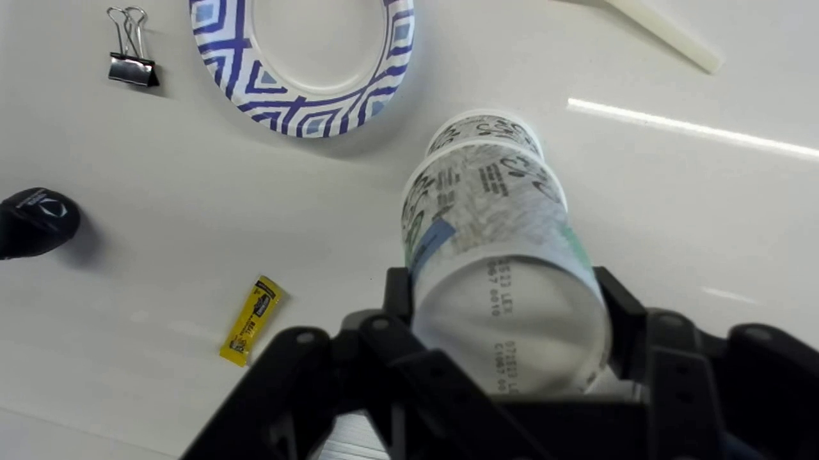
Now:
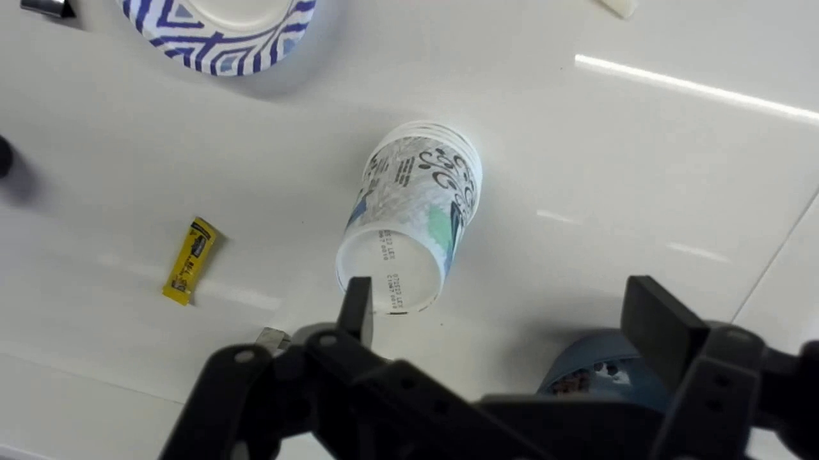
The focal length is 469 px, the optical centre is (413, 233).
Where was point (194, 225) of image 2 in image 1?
[259, 283]
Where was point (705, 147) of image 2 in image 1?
[796, 198]
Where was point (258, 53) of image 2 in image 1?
[346, 116]
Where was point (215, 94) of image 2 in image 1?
[294, 156]
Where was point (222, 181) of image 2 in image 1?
[292, 240]
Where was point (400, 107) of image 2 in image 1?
hidden
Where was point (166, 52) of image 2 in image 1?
[253, 117]
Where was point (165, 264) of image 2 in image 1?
[224, 325]
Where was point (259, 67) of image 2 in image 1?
[346, 128]
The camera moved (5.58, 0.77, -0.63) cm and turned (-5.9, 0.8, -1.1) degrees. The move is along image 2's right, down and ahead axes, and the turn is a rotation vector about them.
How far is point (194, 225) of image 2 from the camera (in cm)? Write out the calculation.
Match in image 1: (259, 283)
Lens distortion: small
Without the rotation = (259, 283) rotated by (5.9, -0.8, 1.1) degrees = (252, 232)
Parallax in x = 252 - 194 = 58 px
Pixels from centre = 252 - 413 = -161 px
Depth = (focal length * move right - pixels from centre * move ahead) / parallax = (469 * 5.58 - (-161) * (-0.63)) / 58 = (2617.02 - 101.43) / 58 = 2515.59 / 58 = 43.4 cm
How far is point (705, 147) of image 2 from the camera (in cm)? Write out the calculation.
Match in image 1: (796, 198)
Lens distortion: small
Without the rotation = (796, 198) rotated by (5.9, -0.8, 1.1) degrees = (791, 157)
Parallax in x = 791 - 705 = 86 px
Pixels from centre = 791 - 413 = 378 px
Depth = (focal length * move right - pixels from centre * move ahead) / parallax = (469 * 5.58 - 378 * (-0.63)) / 86 = (2617.02 - (-238.14)) / 86 = 2855.16 / 86 = 33.2 cm
